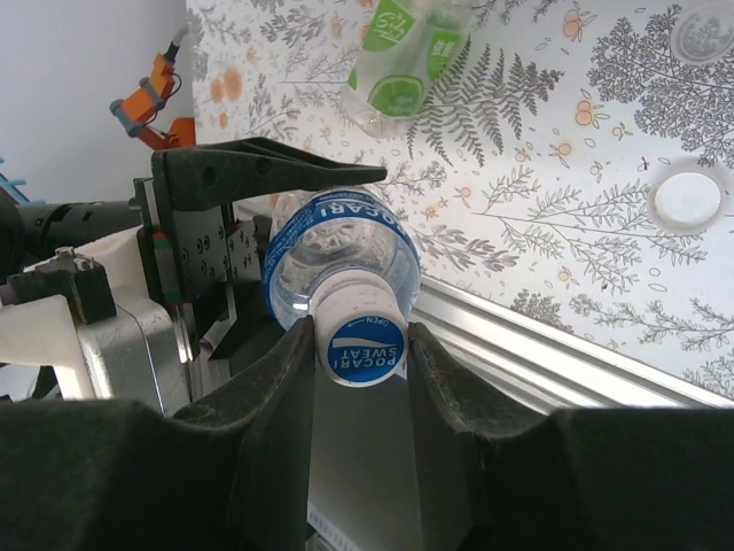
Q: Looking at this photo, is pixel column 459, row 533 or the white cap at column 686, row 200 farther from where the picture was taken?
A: white cap at column 686, row 200
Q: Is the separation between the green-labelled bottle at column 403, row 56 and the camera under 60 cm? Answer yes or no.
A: yes
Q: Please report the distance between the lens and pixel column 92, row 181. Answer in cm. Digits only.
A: 64
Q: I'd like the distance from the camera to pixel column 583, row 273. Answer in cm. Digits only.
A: 34
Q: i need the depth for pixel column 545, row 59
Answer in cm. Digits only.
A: 32
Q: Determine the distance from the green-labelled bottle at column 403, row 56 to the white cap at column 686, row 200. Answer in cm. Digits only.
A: 22
